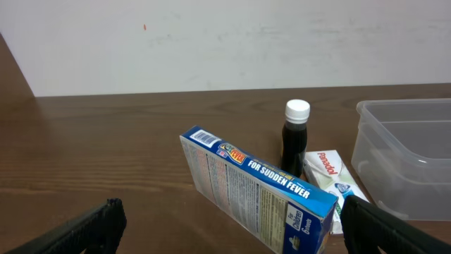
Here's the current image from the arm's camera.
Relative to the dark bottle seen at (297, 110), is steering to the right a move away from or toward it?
toward
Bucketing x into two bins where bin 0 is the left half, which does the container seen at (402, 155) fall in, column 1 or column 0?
column 1
